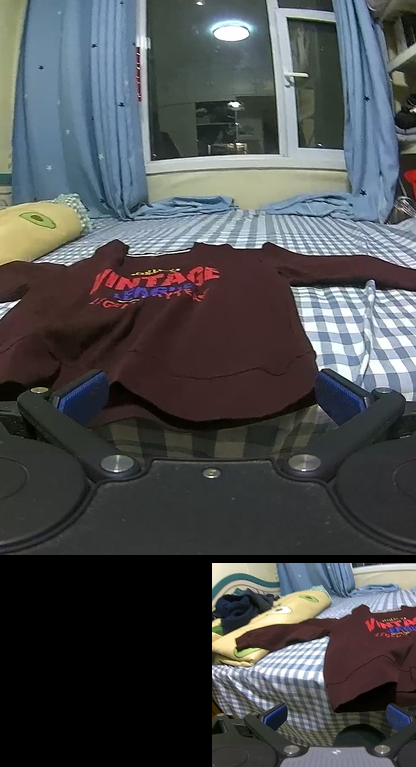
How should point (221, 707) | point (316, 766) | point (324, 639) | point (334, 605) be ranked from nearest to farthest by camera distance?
point (316, 766) < point (324, 639) < point (221, 707) < point (334, 605)

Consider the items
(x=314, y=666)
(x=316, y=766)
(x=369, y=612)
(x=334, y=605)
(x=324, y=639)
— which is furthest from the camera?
(x=334, y=605)

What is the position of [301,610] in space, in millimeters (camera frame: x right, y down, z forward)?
(-82, -312, 854)

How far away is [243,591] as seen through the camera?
1308mm

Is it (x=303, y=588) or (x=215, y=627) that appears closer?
(x=215, y=627)

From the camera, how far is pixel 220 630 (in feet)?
2.325

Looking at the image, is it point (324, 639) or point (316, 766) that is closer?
point (316, 766)

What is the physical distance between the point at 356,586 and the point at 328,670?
152.6cm

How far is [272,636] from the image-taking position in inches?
23.47

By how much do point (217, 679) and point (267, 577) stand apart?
146.6 cm

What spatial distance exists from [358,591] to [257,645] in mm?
1271

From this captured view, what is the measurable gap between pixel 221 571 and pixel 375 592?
5.024ft

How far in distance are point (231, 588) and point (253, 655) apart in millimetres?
1134

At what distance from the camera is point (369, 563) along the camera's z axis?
1.401 meters

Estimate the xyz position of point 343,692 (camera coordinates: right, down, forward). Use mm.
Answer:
(53, 50, 272)

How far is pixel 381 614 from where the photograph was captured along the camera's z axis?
24.55 inches

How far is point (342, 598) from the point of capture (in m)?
1.427

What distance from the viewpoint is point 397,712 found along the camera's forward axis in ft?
0.334

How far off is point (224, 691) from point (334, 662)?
22.31 inches

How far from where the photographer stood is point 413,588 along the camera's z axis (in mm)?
1183

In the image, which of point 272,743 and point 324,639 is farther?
point 324,639

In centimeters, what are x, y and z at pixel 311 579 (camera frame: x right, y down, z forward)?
(-6.6, -102.0, 164.8)

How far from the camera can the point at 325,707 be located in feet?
1.214
